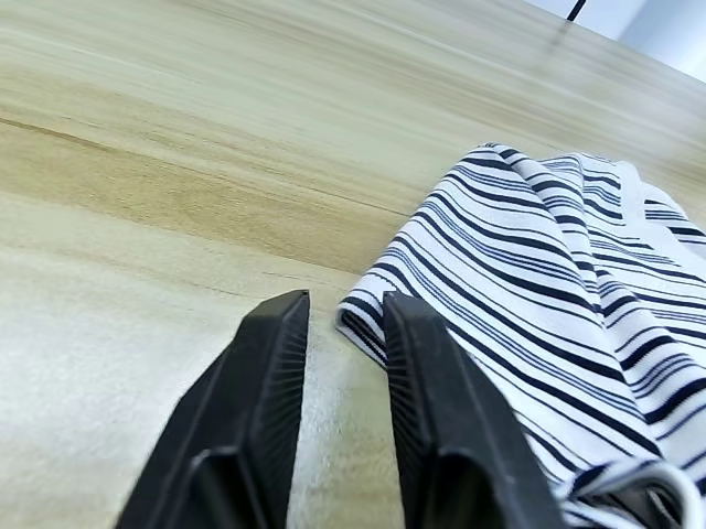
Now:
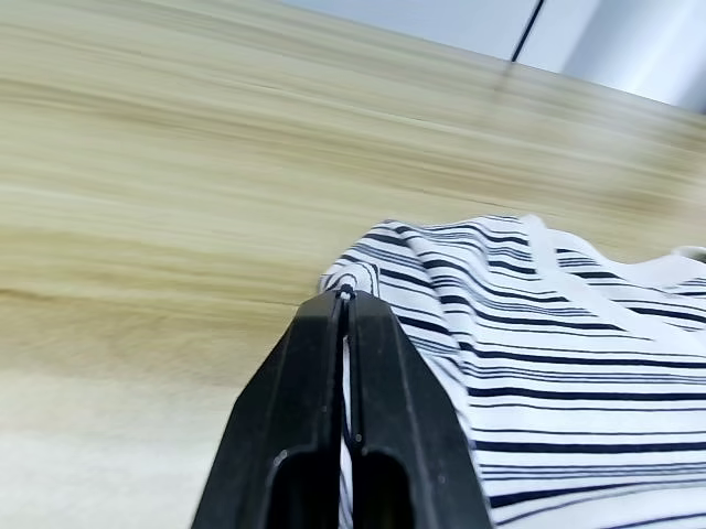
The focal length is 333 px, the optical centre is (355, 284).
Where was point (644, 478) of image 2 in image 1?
out of view
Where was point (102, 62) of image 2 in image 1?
out of view
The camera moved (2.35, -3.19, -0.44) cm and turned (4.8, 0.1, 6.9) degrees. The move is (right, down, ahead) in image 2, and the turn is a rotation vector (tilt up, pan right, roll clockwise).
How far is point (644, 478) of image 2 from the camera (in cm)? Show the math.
Same point in image 1: out of view, so can't triangulate
Depth by eye ≈ 11.7 cm
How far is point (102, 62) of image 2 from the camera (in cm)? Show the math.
Same point in image 1: out of view, so can't triangulate
Depth by eye ≈ 26.3 cm
